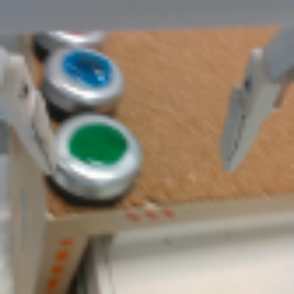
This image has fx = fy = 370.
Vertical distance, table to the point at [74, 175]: 3.2 cm
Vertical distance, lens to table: 24.0 cm
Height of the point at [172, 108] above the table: 0.0 cm
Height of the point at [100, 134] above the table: 3.7 cm
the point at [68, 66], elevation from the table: 4.1 cm
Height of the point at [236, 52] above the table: 0.0 cm
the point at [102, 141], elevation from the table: 3.7 cm
